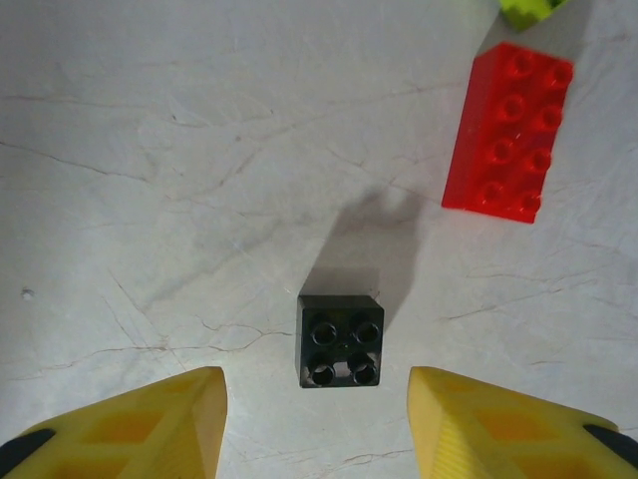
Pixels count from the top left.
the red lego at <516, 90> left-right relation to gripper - Right.
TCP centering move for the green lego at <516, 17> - Right by 8.0 cm and up by 8.4 cm.
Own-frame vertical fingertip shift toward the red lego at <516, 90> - Up.
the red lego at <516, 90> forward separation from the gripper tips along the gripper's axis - 8.7 cm.
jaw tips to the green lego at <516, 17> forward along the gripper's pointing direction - 10.8 cm.
